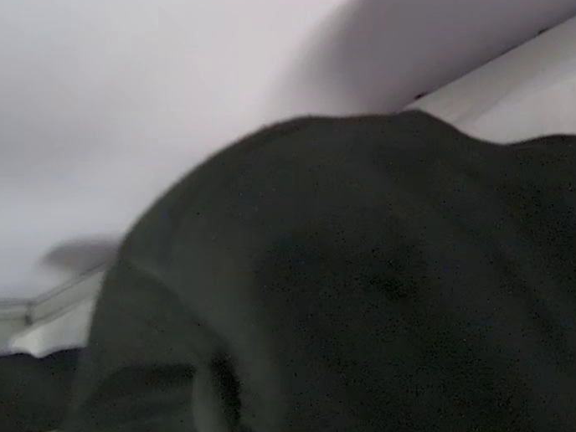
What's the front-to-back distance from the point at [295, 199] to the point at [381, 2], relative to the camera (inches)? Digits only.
2.7
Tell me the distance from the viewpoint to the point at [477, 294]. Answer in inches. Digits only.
3.4
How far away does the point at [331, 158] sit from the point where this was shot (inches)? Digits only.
3.9
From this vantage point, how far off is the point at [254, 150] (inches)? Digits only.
4.2
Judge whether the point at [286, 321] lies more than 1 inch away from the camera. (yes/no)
yes
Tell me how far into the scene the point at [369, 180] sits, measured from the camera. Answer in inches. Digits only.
3.8
